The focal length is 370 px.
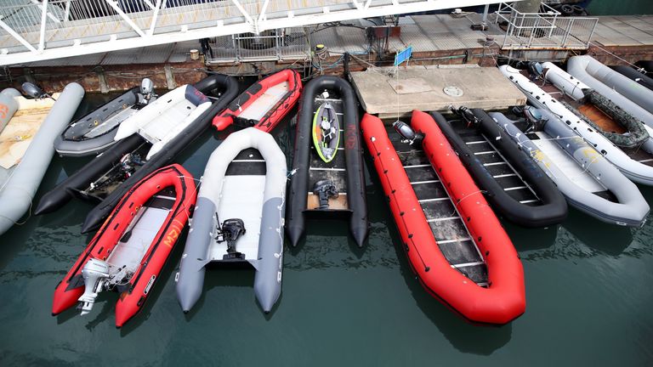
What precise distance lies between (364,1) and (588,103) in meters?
8.06

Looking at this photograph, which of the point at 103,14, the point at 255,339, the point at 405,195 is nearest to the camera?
the point at 255,339

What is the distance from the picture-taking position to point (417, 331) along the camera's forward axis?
7.08 m

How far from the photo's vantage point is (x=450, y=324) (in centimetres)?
716

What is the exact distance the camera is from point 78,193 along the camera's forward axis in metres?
8.84

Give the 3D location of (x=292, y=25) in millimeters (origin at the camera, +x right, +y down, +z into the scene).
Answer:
(-1103, -5080, 11781)

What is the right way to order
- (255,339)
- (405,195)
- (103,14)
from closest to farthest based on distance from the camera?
(255,339) < (405,195) < (103,14)

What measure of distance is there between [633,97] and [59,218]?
17461 mm

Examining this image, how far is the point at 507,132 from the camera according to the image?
10562mm

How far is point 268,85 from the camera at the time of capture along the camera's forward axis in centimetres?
1274

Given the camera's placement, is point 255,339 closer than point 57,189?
Yes

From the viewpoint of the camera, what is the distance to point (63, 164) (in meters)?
10.6

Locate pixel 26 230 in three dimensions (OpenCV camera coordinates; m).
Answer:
(-7.18, 1.13, 8.81)

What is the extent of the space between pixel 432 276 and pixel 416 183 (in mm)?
3008

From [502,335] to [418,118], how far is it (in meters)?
6.16

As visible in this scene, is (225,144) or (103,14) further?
(103,14)

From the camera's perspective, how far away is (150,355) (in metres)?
6.71

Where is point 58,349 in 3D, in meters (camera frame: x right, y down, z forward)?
(-4.93, 3.06, 6.76)

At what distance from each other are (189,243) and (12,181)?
5327mm

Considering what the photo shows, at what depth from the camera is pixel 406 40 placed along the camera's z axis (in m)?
14.4

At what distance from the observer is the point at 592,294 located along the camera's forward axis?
7.66 metres

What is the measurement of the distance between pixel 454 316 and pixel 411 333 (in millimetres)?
960
